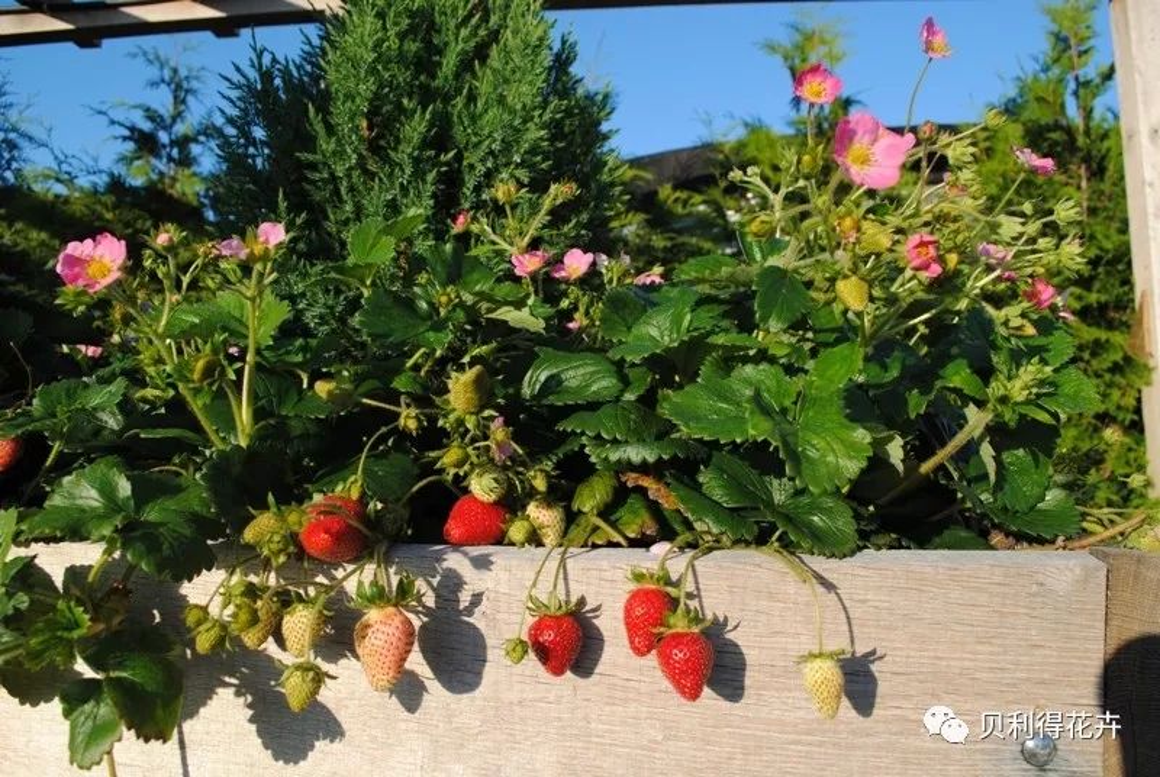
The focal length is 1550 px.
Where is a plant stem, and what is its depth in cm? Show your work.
Position in the image: (941, 454)
Edge pixels: (882, 505), (992, 410)
Apparent size = √((992 − 882)² + (505 − 410)²) = 145 px
Real size ≈ 6.2 cm
Depth = focal length × real size ÷ apparent size = 1550 × 6.2 ÷ 145 = 66.3 cm
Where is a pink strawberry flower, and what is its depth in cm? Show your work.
Position in the image: (870, 151)
Edge pixels: (838, 126), (901, 174)
Apparent size = √((901 − 838)² + (174 − 126)²) = 79 px
Real size ≈ 3.2 cm
Depth = focal length × real size ÷ apparent size = 1550 × 3.2 ÷ 79 = 62.8 cm
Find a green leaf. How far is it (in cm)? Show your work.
Position in the image: (641, 451)
Edge pixels: (587, 453), (703, 448)
Apparent size = √((703 − 587)² + (453 − 448)²) = 116 px
Real size ≈ 4.9 cm
Depth = focal length × real size ÷ apparent size = 1550 × 4.9 ÷ 116 = 65.5 cm
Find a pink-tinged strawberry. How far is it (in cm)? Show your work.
Position in the image: (384, 631)
Edge pixels: (379, 690), (403, 573)
Apparent size = √((403 − 379)² + (690 − 573)²) = 119 px
Real size ≈ 4.6 cm
Depth = focal length × real size ÷ apparent size = 1550 × 4.6 ÷ 119 = 59.9 cm
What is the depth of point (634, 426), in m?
0.667
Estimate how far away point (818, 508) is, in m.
0.626
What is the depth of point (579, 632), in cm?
60.3
